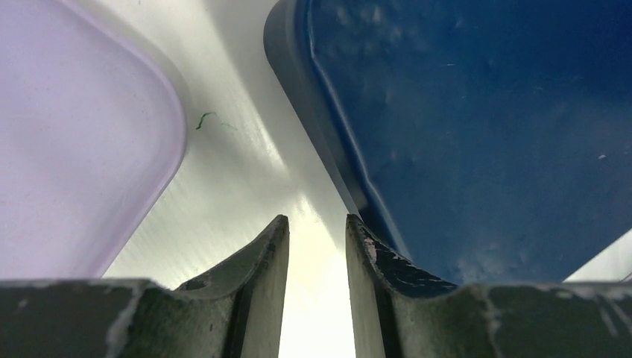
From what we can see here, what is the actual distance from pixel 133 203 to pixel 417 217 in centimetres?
12.5

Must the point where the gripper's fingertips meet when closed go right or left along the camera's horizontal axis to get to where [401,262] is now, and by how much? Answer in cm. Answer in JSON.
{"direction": "right", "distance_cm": 2.4}

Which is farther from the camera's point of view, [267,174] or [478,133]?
[267,174]

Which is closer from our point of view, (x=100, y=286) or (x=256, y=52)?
(x=100, y=286)

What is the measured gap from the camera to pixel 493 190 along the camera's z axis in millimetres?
150

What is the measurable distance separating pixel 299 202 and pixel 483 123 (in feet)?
0.316

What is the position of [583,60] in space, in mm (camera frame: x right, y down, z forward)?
(123, -56, 150)

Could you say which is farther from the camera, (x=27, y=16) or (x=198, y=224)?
(x=198, y=224)

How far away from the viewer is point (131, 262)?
5.88 inches

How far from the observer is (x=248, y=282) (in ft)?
0.244

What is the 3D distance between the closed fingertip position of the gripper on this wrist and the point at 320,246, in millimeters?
42

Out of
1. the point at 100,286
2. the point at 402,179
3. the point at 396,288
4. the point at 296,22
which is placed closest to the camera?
the point at 100,286

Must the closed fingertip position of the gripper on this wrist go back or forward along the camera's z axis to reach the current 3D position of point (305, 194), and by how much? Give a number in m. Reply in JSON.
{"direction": "forward", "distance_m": 0.024}

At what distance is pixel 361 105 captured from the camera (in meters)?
0.123

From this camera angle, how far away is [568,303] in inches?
1.28

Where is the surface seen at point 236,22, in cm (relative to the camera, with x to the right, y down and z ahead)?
(-3.7, -6.9, 14.0)

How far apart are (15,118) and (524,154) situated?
213mm

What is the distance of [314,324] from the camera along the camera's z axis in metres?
0.199

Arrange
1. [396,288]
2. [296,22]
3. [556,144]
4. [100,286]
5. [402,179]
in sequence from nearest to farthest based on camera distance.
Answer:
1. [100,286]
2. [396,288]
3. [296,22]
4. [402,179]
5. [556,144]

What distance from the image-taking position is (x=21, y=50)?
0.115 m

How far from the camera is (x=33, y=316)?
0.032m

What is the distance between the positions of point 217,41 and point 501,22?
0.122m

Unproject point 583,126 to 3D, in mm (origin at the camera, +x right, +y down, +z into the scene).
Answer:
(128, -26, 156)

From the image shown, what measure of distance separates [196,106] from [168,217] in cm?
5.3

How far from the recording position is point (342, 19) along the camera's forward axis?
4.52 inches

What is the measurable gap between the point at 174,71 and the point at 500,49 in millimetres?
140

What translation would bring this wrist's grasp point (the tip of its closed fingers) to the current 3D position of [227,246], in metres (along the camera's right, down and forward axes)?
(-0.046, 0.015, 0.015)
